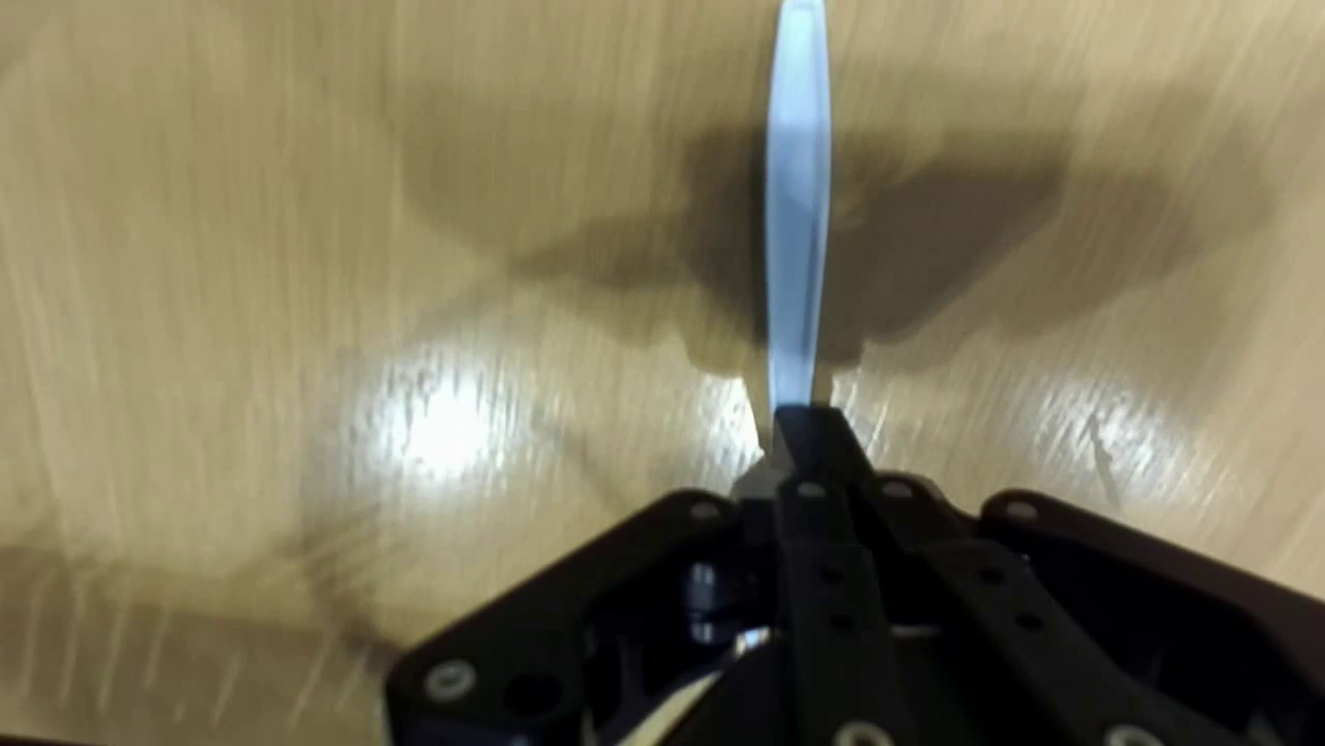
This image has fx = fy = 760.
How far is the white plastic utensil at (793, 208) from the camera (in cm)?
15.2
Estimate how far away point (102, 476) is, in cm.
17.7
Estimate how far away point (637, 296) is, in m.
0.159
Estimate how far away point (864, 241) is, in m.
0.155
